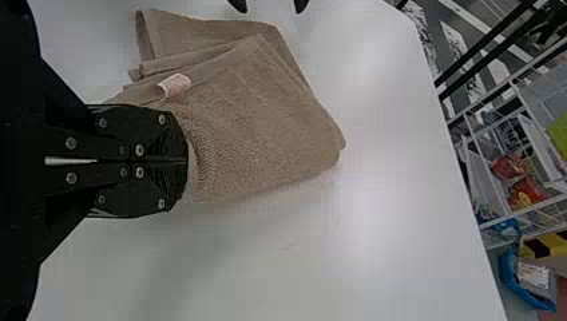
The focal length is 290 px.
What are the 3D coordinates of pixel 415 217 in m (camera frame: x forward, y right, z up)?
(0.360, 0.158, -0.072)

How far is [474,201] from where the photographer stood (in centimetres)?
163.0

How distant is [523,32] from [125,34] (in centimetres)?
242.6

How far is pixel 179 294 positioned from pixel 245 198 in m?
0.096

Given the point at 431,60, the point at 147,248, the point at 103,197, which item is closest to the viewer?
the point at 103,197

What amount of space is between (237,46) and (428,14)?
4.583 metres

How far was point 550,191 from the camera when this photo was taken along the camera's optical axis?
1555 mm

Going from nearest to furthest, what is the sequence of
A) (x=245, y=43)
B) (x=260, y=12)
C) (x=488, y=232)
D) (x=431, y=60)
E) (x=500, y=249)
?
1. (x=245, y=43)
2. (x=260, y=12)
3. (x=488, y=232)
4. (x=500, y=249)
5. (x=431, y=60)

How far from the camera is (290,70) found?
36.4 cm

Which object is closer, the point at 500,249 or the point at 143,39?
the point at 143,39

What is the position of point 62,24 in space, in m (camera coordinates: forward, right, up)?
(0.283, -0.222, 0.132)

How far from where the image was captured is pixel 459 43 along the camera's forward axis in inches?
153.65

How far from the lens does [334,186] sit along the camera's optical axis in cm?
32.9

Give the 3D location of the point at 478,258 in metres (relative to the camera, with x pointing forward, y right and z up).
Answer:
(0.371, 0.245, -0.128)

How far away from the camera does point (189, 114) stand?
25.3 cm

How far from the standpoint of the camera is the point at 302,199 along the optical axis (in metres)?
0.299

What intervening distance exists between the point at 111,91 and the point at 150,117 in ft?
0.473

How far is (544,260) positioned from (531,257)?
10.0 cm

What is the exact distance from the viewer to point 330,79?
0.441 metres

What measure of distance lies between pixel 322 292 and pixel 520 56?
6.805 metres

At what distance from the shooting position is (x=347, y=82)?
1.501 ft

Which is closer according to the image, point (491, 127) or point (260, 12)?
point (260, 12)

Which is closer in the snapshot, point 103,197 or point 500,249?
point 103,197
